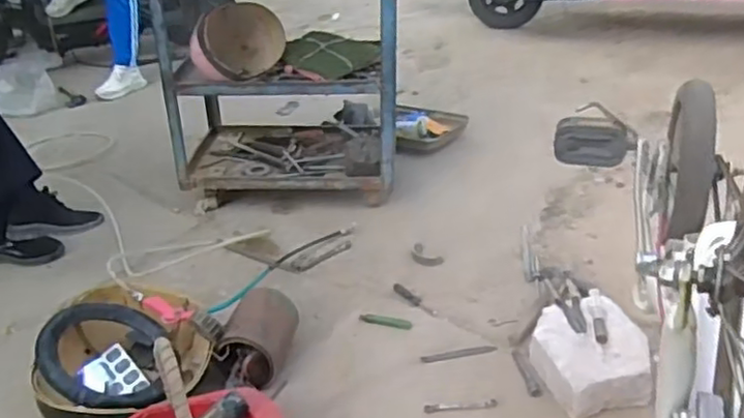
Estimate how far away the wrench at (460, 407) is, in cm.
130.2
